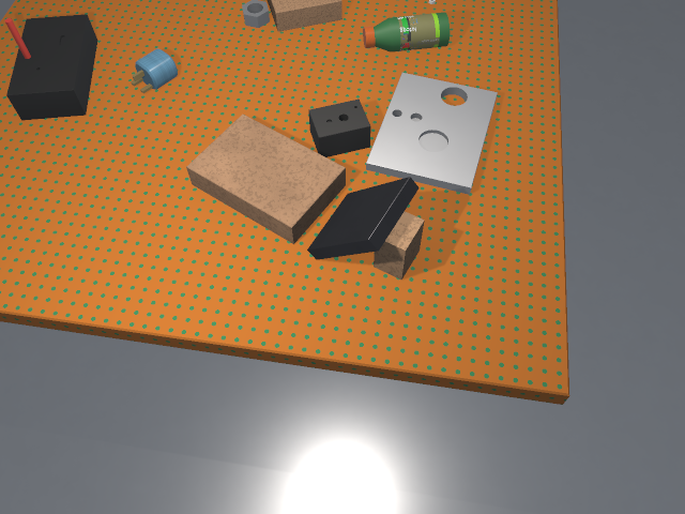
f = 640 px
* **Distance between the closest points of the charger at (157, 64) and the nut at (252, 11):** 14.5 cm
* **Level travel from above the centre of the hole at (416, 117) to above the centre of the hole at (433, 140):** 4.7 cm
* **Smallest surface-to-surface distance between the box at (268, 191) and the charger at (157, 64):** 14.9 cm
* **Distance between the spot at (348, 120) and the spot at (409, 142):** 8.6 cm
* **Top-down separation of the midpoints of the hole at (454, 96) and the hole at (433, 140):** 8.9 cm
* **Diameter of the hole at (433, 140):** 4.0 cm
